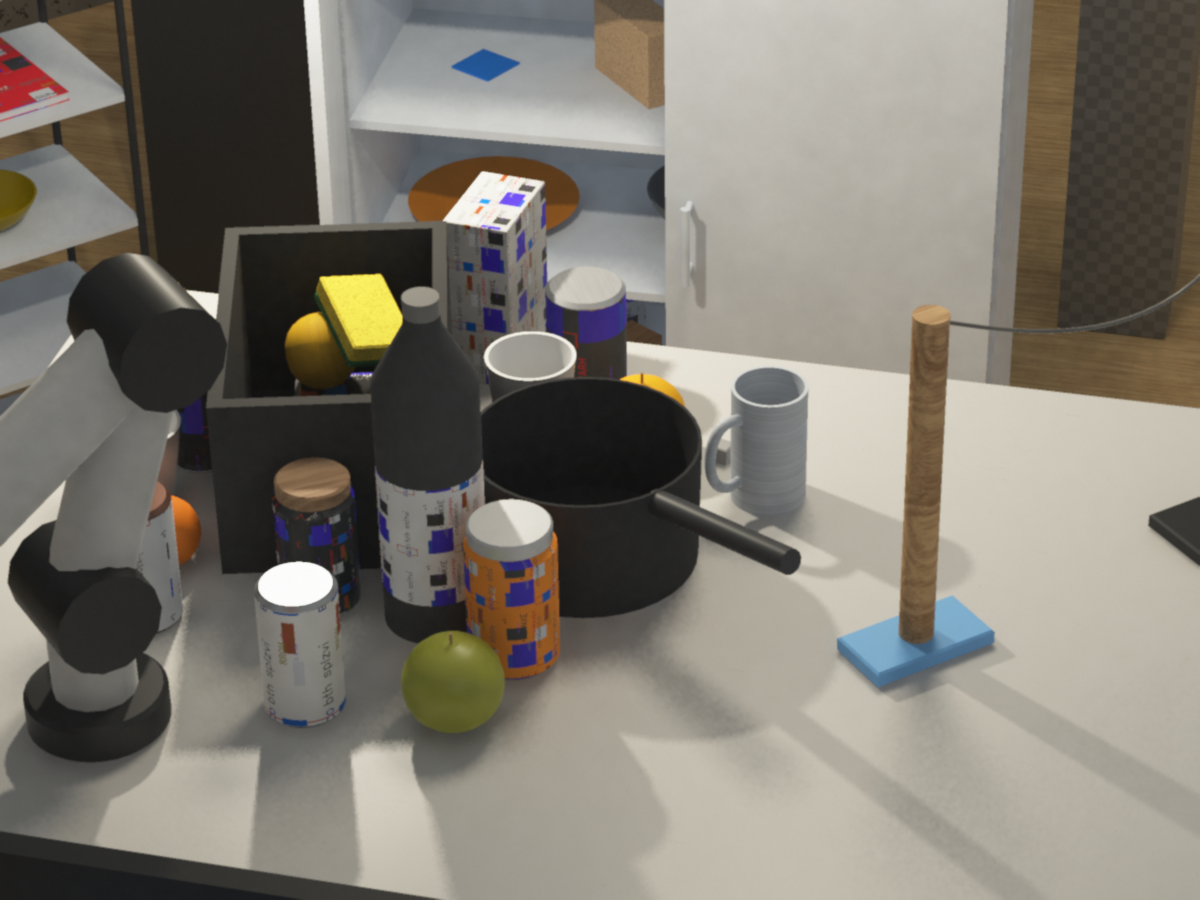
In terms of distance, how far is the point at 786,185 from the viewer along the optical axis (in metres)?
3.797

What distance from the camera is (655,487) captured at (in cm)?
290.7

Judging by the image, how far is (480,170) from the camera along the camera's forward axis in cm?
416.9

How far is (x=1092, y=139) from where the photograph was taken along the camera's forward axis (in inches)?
175.47

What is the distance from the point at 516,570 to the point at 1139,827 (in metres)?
0.528

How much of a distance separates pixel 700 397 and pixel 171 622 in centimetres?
57.1

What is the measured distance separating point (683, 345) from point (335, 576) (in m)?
1.257

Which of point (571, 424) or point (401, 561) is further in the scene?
point (571, 424)

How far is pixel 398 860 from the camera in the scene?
2522 millimetres

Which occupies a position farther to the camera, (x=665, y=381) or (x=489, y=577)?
(x=665, y=381)

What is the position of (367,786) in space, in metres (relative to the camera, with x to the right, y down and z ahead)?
(-0.183, 0.264, 2.596)

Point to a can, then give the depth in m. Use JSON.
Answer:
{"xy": [590, 319], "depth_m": 2.993}

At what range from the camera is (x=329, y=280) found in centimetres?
290.8

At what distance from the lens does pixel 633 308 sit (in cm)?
421.6

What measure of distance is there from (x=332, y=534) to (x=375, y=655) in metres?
0.107

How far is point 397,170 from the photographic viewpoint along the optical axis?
4134mm

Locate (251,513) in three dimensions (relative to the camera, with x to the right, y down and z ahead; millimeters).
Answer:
(-295, 54, 2803)

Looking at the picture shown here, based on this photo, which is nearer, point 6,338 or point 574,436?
point 574,436
